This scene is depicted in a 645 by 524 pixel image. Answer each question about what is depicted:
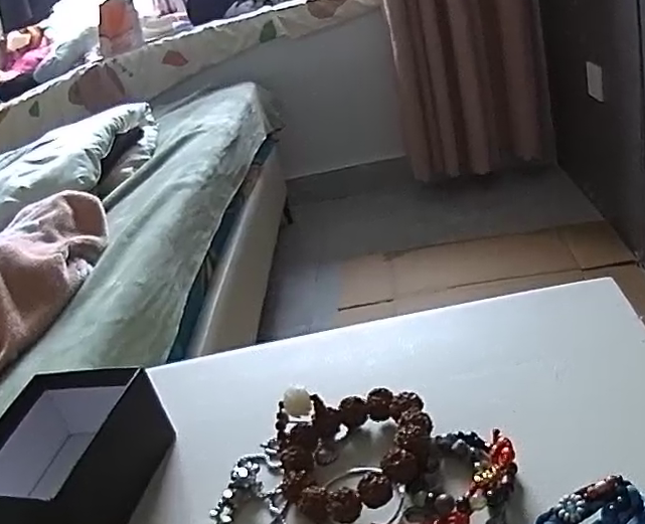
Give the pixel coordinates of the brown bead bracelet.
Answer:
(357, 457)

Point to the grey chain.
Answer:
[235,480]

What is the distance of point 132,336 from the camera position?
0.640 m

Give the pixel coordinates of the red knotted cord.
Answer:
[473,502]

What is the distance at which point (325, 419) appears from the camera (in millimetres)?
349

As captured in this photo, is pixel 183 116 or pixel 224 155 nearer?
pixel 224 155

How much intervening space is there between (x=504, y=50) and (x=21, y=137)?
4.894 ft

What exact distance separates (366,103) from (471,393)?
5.227 ft

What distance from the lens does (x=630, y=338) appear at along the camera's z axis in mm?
362

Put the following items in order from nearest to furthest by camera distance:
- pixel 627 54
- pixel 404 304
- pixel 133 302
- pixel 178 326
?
pixel 133 302 < pixel 178 326 < pixel 627 54 < pixel 404 304

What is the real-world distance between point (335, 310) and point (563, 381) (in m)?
1.033

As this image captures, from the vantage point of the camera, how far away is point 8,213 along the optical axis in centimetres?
92.7

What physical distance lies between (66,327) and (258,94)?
115.8 centimetres

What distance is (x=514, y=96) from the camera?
1.690 meters

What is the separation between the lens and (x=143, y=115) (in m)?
1.269

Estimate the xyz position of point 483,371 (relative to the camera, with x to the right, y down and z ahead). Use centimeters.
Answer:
(10.1, 6.7, 37.4)

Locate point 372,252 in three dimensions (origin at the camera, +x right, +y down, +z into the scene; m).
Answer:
(0.125, -0.023, 1.571)

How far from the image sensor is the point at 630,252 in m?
1.296

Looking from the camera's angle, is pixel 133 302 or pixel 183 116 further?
pixel 183 116

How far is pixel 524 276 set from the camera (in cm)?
131.2
